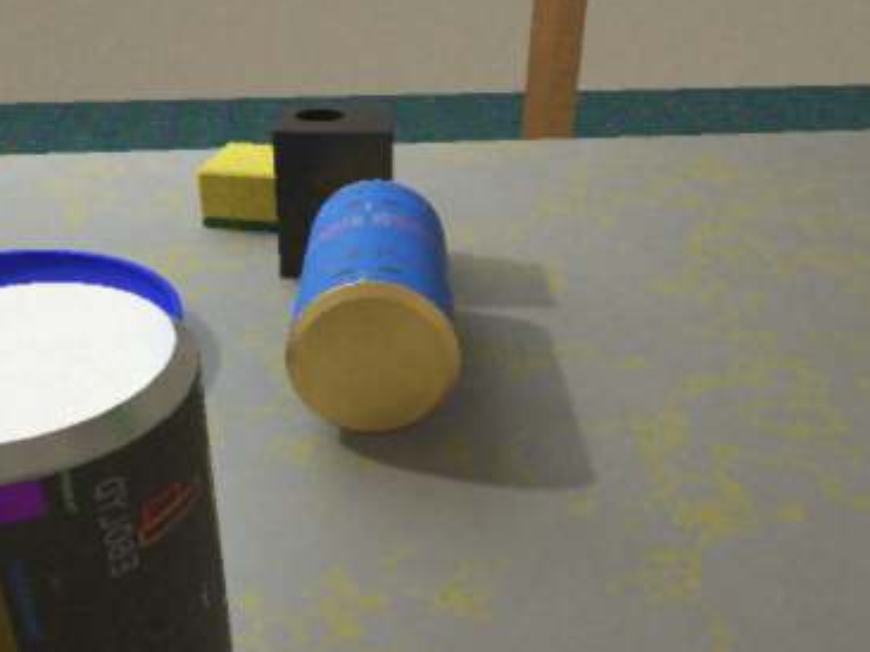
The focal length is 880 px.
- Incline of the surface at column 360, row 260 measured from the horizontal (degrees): 9 degrees
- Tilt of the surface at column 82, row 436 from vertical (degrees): 46 degrees
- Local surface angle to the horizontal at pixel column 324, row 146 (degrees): 89 degrees
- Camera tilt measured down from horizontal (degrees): 28 degrees
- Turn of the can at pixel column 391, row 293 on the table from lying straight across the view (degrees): 88 degrees
